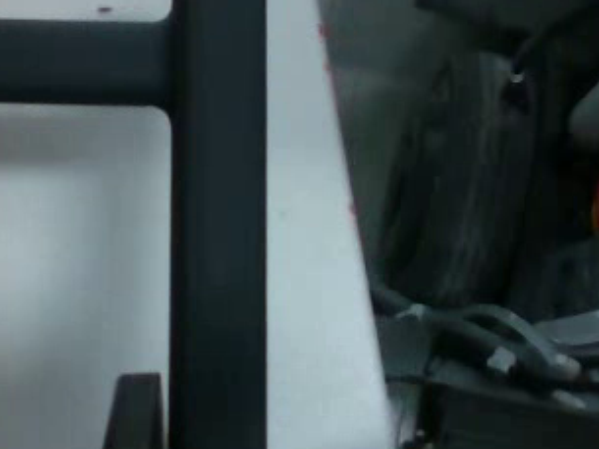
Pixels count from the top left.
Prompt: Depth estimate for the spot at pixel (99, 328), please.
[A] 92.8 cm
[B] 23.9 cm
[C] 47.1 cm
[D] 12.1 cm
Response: B

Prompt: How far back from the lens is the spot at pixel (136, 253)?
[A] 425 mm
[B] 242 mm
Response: B

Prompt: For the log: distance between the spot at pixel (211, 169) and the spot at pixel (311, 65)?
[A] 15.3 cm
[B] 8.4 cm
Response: B

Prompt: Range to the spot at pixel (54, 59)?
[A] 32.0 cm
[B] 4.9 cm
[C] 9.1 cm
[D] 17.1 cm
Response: D

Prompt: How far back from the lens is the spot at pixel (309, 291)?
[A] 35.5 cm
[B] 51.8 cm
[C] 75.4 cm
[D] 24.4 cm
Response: D

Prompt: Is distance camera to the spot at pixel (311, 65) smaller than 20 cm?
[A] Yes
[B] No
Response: B

